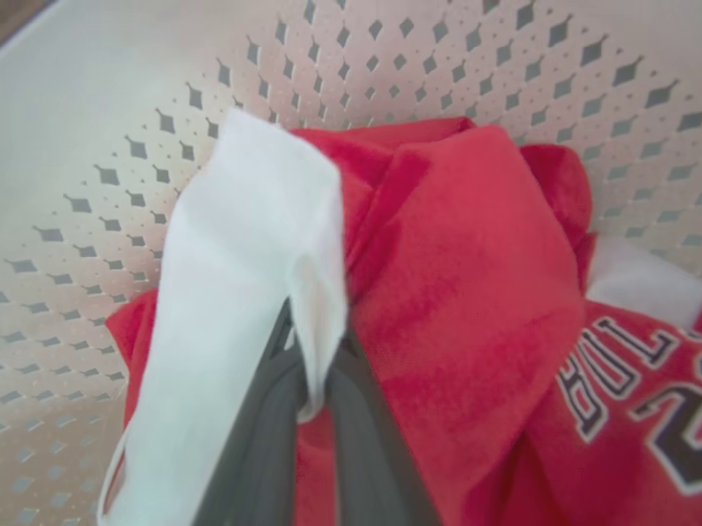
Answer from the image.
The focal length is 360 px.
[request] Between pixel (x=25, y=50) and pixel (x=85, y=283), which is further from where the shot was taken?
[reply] pixel (x=85, y=283)
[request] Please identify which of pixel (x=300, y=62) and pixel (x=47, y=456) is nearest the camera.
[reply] pixel (x=300, y=62)
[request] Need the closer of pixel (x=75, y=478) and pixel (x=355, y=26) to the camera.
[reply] pixel (x=355, y=26)
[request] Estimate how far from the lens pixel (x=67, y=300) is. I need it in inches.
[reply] 5.3 inches
